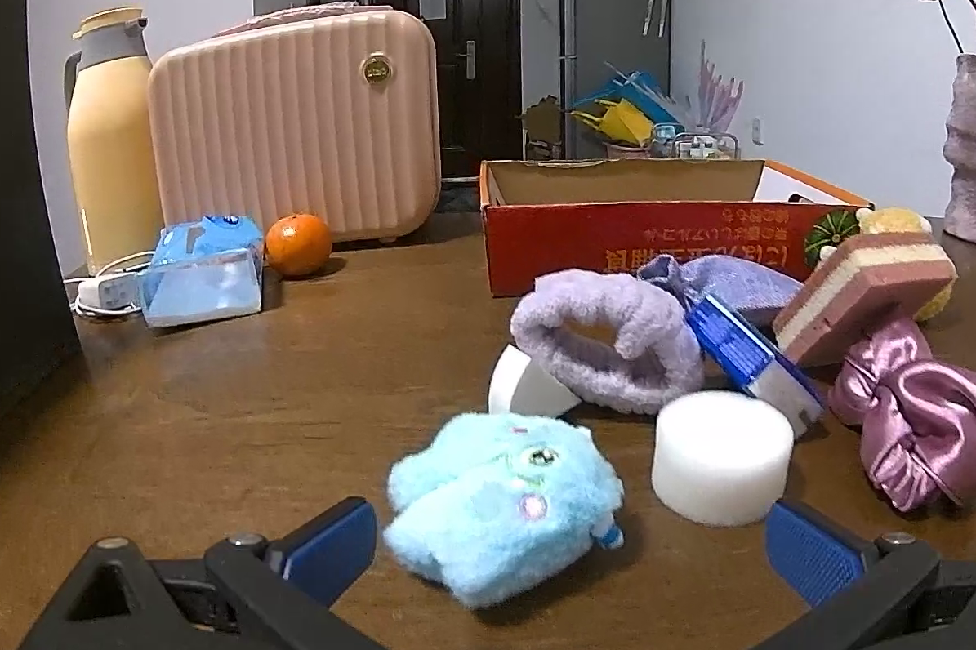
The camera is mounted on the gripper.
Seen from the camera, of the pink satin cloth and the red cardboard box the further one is the red cardboard box.
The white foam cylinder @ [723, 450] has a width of 0.056 metres.
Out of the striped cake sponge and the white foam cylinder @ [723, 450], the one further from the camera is the striped cake sponge.
